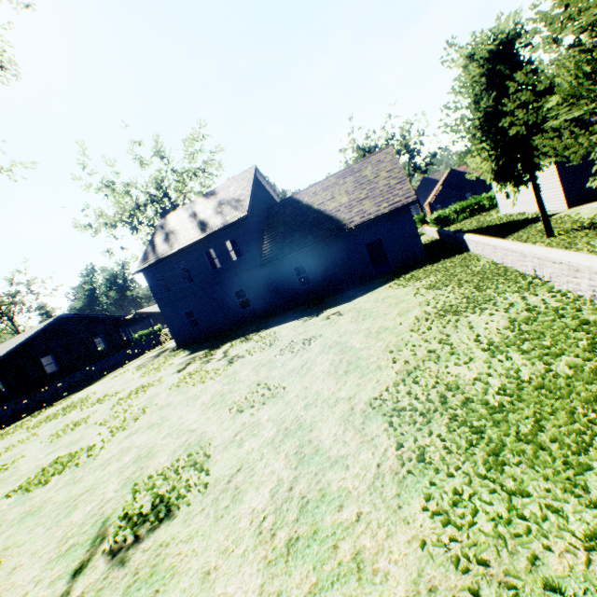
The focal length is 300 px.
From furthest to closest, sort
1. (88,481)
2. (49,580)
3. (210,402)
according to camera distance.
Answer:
(210,402), (88,481), (49,580)

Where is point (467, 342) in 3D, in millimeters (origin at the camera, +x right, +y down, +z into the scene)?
(3377, 884, 5953)

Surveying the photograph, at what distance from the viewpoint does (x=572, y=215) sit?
13305 mm

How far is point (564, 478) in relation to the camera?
108 inches

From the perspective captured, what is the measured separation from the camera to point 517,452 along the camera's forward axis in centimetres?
314

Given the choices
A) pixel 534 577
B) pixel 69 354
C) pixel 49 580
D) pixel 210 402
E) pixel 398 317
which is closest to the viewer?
pixel 534 577

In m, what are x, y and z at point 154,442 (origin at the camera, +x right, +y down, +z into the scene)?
(-3.58, 3.58, 7.41)

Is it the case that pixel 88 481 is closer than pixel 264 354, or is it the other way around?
pixel 88 481

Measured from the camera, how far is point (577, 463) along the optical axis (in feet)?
9.18

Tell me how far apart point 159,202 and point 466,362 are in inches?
1497

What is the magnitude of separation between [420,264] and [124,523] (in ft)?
54.0

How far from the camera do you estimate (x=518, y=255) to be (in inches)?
332

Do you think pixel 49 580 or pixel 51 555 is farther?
pixel 51 555

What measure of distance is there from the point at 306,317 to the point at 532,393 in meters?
11.6

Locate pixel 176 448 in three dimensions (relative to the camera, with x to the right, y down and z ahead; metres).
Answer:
(-2.69, 3.31, 6.60)

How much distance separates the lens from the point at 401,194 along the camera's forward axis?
57.7ft

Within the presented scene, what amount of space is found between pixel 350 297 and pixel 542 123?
9.81m

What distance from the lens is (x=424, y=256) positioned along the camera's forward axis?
17578 mm

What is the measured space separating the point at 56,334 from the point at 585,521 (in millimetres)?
35688

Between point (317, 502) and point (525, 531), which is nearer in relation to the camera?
point (525, 531)

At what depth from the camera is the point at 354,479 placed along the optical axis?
3732 millimetres

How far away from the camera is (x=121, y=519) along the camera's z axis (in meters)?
4.80

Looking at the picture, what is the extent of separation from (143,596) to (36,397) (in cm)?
2421
